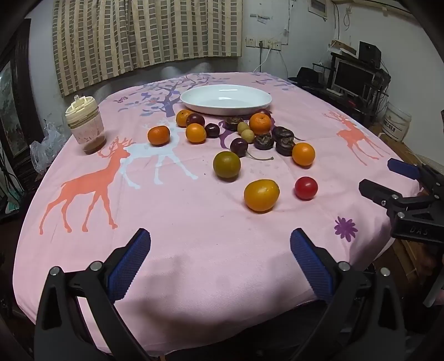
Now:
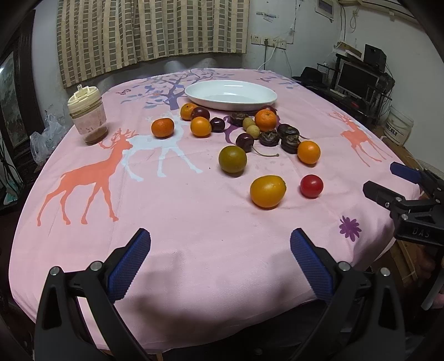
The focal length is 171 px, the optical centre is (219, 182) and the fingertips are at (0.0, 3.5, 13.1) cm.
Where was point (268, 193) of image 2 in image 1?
[261, 197]
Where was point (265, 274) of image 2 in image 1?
[262, 277]
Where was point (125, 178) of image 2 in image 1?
[123, 186]
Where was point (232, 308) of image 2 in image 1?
[228, 311]
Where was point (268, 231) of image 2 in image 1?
[263, 235]
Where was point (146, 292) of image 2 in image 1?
[146, 295]
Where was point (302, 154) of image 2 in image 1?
[296, 156]
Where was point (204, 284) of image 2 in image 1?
[202, 288]
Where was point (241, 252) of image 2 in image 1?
[237, 256]
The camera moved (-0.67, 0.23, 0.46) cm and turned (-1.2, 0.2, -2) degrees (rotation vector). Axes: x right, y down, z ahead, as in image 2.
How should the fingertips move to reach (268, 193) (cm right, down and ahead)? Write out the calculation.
Match in image 1: (261, 197)
Lens distortion: small
With the camera's turn undone = (261, 197) rotated by (1.2, -0.2, 2) degrees = (260, 195)
Disparity in x = 260 - 268 = -8 px, too small to triangulate
Estimated depth ≈ 17.5 cm
Right of the camera ≈ 5.2 cm
Down from the camera ≈ 1.1 cm
From the fingertips = (right, down, depth) - fingertips = (5.2, 1.1, 17.5) - (0.0, 3.5, 13.1) = (5.2, -2.4, 4.4) cm
Would closing now pinch that exact spot? no
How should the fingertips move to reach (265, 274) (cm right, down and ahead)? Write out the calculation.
Match in image 1: (262, 277)
Lens distortion: too large to triangulate
Estimated depth ≈ 13.0 cm
Right of the camera ≈ 4.1 cm
Down from the camera ≈ 8.0 cm
From the fingertips = (right, down, depth) - fingertips = (4.1, 8.0, 13.0) - (0.0, 3.5, 13.1) = (4.1, 4.5, -0.1) cm
Would closing now pinch that exact spot? no
